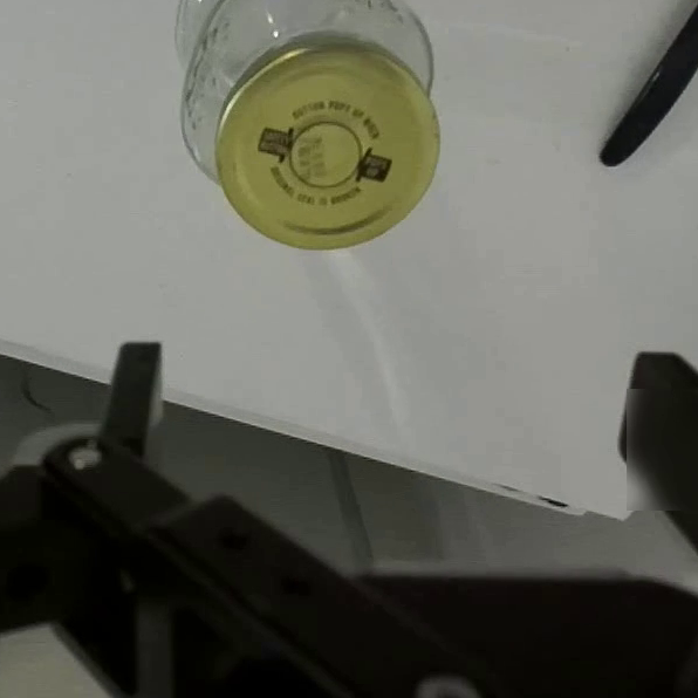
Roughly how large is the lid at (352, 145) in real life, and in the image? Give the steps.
Physical size ≈ 6.4 cm
Endpoints: (217, 145), (438, 145)
Apparent size = 438 - 217 = 221 px
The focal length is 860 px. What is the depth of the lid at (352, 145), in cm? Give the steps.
Depth = focal length × physical size / apparent size = 860 × 6.4 / 221 = 24.9 cm
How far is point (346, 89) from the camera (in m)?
0.24
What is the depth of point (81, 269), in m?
0.47
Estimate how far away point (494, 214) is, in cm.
46.5
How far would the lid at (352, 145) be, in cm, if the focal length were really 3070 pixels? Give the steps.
Depth = focal length × physical size / apparent size = 3070 × 6.4 / 221 = 88.9 cm
